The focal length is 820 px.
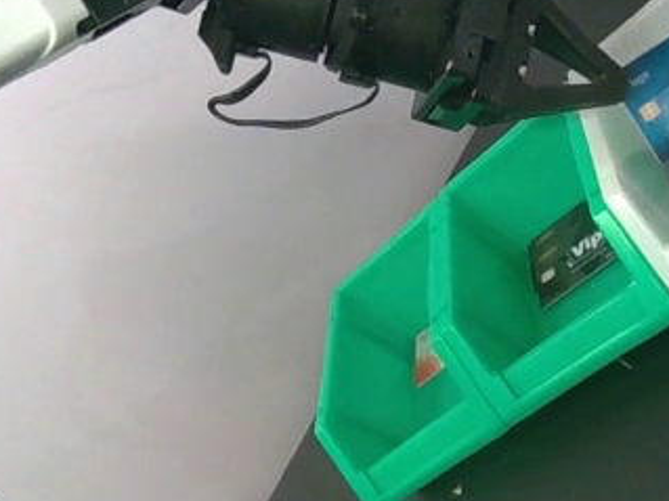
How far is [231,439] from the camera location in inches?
30.43

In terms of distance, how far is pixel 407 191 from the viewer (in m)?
0.839

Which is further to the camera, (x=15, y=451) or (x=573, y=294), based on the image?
(x=15, y=451)

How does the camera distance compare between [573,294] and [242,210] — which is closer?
[573,294]

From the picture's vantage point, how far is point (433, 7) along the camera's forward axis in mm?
389

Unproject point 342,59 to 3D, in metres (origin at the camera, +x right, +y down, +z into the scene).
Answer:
(0.005, -0.090, 0.399)

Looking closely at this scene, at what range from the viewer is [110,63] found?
0.731 meters

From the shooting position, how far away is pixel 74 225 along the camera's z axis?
0.720 m

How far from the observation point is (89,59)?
0.724 metres

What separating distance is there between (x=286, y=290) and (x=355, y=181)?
128 mm

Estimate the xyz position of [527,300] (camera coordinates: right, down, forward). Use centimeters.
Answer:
(12.9, 3.4, 53.9)

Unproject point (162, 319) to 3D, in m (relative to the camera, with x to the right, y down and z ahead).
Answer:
(-0.152, 0.063, 0.749)

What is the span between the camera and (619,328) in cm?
41.0

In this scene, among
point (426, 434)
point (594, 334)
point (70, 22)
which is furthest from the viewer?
point (426, 434)

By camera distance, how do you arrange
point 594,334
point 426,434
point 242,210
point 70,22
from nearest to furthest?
point 70,22, point 594,334, point 426,434, point 242,210

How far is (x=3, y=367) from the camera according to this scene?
0.701 meters

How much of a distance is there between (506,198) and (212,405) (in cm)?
35.6

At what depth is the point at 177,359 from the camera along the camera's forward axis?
75.4cm

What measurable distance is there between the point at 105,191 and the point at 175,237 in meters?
0.070

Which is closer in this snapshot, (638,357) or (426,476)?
(638,357)

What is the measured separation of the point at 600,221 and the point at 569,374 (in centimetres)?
8.5

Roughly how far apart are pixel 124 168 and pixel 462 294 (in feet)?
1.210

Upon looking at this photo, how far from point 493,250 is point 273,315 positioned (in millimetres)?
290
